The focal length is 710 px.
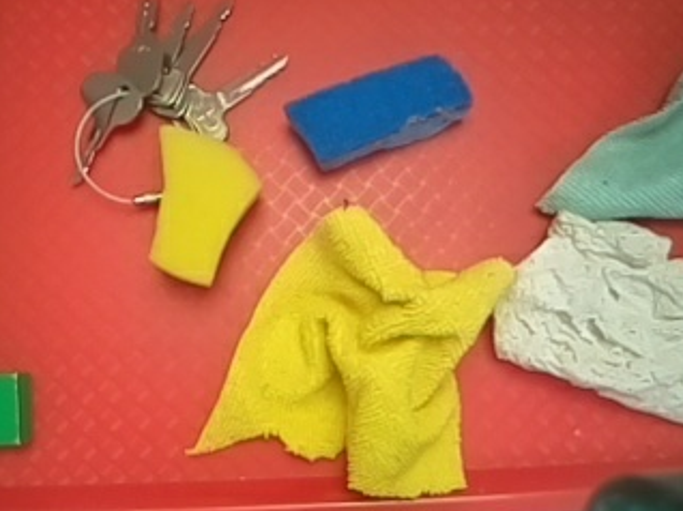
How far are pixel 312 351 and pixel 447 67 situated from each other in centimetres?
13.0

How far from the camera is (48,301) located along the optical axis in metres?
0.287

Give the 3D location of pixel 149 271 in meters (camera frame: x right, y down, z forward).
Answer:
(-0.079, 0.006, 0.291)

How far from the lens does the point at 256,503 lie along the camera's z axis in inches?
10.54

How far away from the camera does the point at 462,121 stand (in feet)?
1.008

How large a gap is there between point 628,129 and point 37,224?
0.247 m

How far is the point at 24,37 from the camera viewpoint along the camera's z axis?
0.307m

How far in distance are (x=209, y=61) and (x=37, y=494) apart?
193 mm

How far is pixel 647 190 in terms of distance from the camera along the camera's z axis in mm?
294

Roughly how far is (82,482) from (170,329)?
0.071 metres

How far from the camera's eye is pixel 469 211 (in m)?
0.300

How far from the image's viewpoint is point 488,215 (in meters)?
0.300

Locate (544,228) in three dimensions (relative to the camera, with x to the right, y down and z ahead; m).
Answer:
(0.085, -0.012, 0.300)

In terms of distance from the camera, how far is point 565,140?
308 millimetres

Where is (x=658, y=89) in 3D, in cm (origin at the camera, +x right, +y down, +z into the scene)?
(13.8, -7.3, 31.5)

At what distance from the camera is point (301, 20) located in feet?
1.025

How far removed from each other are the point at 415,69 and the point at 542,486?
0.579 ft

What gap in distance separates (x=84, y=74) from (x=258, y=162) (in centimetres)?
8.4
